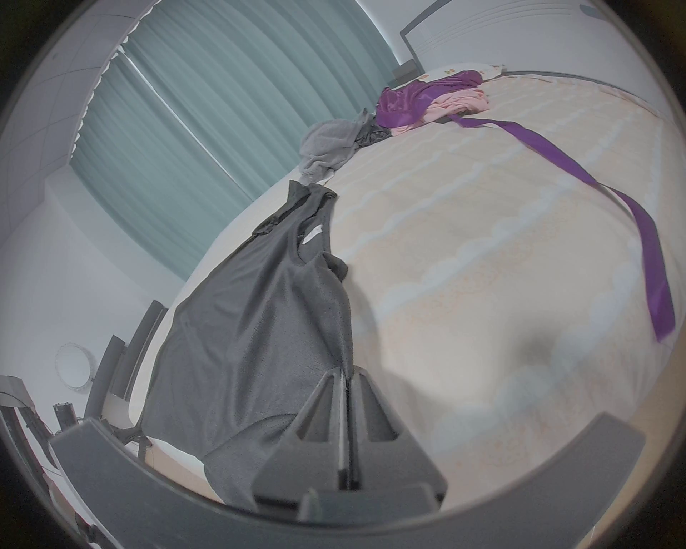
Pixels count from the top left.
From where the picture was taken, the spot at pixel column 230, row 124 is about 109 centimeters away.
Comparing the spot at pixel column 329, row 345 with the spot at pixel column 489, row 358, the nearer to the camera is the spot at pixel column 489, row 358.
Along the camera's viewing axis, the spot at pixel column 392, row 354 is 9 centimeters out.
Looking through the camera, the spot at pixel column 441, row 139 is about 23 centimeters away.
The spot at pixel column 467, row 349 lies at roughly 7 centimeters from the camera.
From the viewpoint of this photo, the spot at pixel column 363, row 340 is 11 centimeters away.
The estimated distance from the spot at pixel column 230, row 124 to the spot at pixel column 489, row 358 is 189 centimeters.
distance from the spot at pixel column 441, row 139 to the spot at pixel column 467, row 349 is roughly 30 centimeters
